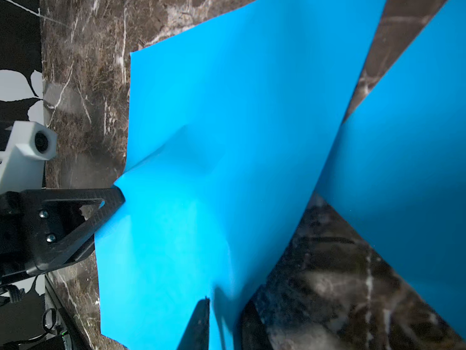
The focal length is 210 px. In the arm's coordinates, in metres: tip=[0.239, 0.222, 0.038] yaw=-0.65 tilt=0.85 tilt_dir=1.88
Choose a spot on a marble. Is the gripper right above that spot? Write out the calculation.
Marble: pixel (343, 315)
Spot straight below the gripper: (223, 305)
Offset right in the picture ≈ 0.041 m
Offset up in the picture ≈ -0.001 m
Picture right, in the arm's axes = (cos(yaw), sin(yaw)) = (cos(-0.65), sin(-0.65)) = (0.796, -0.605)
Picture up, in the arm's axes = (-sin(yaw), cos(yaw)) = (0.605, 0.796)
Move = offset right × picture right + offset up × picture up = 0.041 × (0.796, -0.605) + (-0.001) × (0.605, 0.796) = (0.032, -0.026) m
Target = tip + move = (0.239, 0.222) + (0.032, -0.026) = (0.271, 0.196) m
Distance to move = √(0.032² + (-0.026)²) = 0.041 m
Lined up (within 0.02 m)? 0.041 ≥ 0.02, so no
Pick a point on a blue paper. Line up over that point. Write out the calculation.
Blue paper: pixel (422, 180)
Spot straight below the gripper: (223, 305)
Offset right in the picture ≈ 0.065 m
Offset up in the picture ≈ 0.053 m
Picture right, in the arm's axes = (cos(yaw), sin(yaw)) = (cos(-0.65), sin(-0.65)) = (0.796, -0.605)
Picture up, in the arm's axes = (-sin(yaw), cos(yaw)) = (0.605, 0.796)
Move = offset right × picture right + offset up × picture up = 0.065 × (0.796, -0.605) + 0.053 × (0.605, 0.796) = (0.084, 0.003) m
Target = tip + move = (0.239, 0.222) + (0.084, 0.003) = (0.323, 0.225) m
Distance to move = √(0.084² + 0.003²) = 0.084 m
Already lined up (within 0.02 m)? 0.084 ≥ 0.02, so no
